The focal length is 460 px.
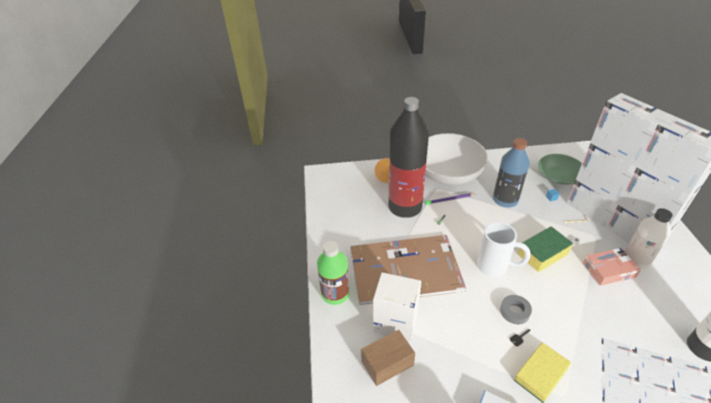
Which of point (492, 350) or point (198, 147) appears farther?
point (198, 147)

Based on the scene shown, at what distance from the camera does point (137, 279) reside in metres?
1.971

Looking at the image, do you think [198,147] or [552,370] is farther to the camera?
[198,147]

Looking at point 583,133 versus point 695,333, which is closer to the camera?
point 695,333

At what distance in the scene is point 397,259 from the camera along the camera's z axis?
41.79 inches

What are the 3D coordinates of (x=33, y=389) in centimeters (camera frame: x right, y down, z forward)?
(-113.0, 65.9, 163.3)

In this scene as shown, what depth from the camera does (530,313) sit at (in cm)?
93.8

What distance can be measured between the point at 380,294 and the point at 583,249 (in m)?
0.529

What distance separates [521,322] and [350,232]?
43.7cm

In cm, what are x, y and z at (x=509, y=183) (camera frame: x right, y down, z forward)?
(37.5, -4.4, 113.3)

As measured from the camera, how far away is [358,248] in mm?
1089

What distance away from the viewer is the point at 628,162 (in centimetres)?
100.3

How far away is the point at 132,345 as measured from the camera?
1.745 metres

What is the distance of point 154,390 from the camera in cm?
161.5

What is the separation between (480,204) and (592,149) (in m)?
0.288

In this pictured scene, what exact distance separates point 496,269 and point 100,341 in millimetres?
1528

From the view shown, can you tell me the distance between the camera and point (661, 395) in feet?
2.727
